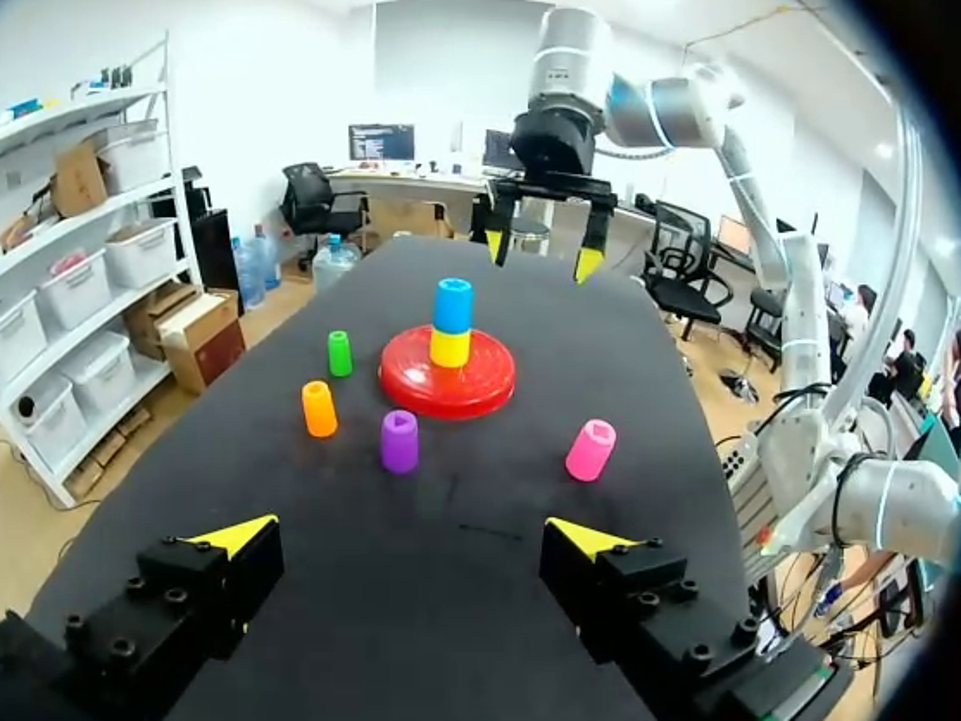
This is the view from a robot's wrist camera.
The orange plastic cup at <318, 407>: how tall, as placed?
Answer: I'd say 0.053 m.
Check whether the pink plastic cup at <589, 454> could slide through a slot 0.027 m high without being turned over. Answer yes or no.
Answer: no
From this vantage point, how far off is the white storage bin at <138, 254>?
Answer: Close to 1.061 m.
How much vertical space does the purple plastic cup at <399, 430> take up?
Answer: It's 0.049 m tall.
